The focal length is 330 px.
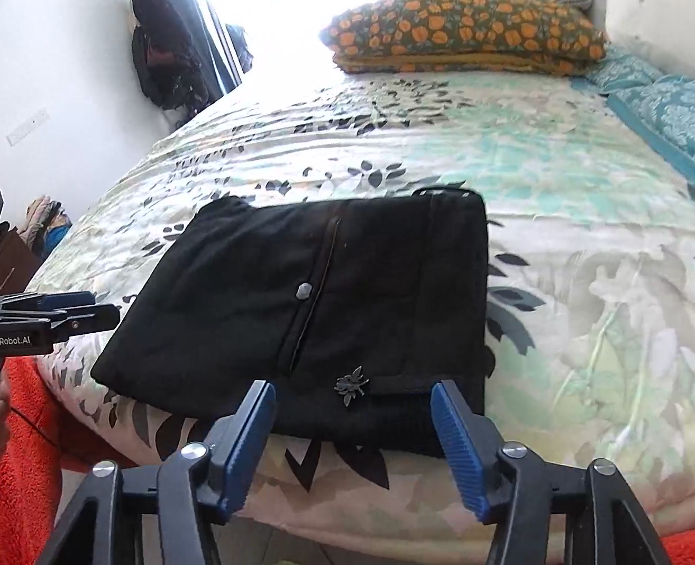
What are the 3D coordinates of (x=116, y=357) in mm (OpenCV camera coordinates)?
(-198, 61, 222)

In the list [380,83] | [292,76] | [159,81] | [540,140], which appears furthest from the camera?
[159,81]

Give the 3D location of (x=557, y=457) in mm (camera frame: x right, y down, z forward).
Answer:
(127, 103, 144)

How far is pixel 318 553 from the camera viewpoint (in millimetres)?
448

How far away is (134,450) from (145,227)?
0.392 meters

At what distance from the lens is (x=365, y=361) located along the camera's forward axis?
17.6 centimetres

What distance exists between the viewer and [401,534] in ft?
0.494

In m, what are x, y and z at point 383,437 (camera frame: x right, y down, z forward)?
(0.018, 0.078, 0.151)

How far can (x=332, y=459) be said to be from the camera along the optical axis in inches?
7.08

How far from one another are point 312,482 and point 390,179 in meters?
0.361

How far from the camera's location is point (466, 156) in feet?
1.417

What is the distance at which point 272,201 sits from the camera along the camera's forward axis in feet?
1.403

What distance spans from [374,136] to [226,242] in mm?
380

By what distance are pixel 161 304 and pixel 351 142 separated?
0.420 meters

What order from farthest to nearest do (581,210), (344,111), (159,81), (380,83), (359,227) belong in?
(159,81) → (380,83) → (344,111) → (581,210) → (359,227)

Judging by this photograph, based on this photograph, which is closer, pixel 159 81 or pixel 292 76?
pixel 292 76

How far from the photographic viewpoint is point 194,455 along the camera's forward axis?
6.4 centimetres

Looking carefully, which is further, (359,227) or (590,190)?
(590,190)

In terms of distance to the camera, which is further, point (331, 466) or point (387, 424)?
point (331, 466)

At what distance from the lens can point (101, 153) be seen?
1703 mm

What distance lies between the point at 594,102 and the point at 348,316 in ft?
2.901

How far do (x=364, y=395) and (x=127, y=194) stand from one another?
2.754 feet

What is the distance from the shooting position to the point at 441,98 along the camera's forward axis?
679 mm
